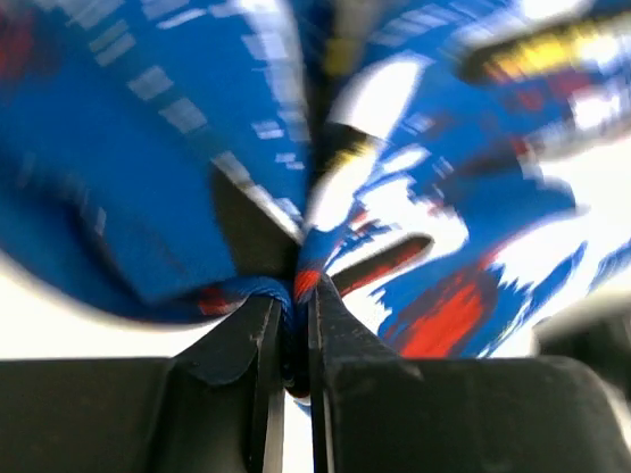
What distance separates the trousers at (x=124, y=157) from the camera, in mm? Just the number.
131
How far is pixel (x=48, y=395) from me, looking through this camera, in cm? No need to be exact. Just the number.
3
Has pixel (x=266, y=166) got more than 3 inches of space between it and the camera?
yep
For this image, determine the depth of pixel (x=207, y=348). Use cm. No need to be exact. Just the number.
8
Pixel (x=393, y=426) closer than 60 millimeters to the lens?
yep
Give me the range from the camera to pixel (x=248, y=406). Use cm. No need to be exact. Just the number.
7
